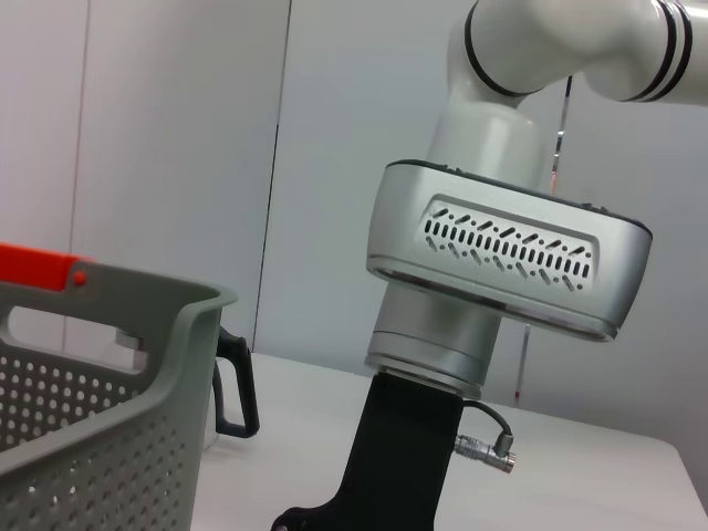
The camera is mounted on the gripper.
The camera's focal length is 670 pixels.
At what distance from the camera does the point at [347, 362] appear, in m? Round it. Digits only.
0.97

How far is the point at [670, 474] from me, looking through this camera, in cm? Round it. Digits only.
71

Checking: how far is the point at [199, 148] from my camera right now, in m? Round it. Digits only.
0.80

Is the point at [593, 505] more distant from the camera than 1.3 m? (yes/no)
no

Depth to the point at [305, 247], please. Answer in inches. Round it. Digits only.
38

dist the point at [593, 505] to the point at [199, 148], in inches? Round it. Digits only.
22

